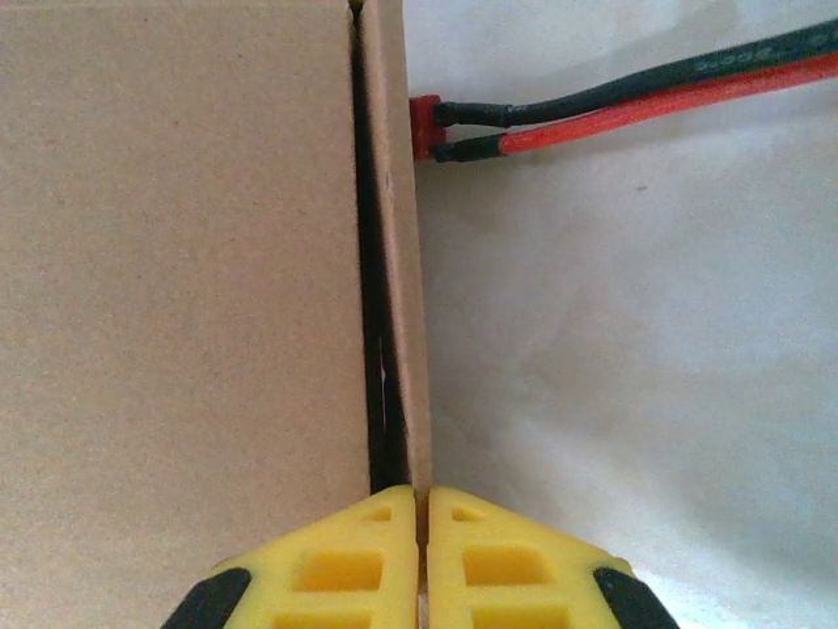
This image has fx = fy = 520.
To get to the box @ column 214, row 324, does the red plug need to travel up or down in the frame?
Down
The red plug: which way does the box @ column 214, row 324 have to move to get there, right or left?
Right
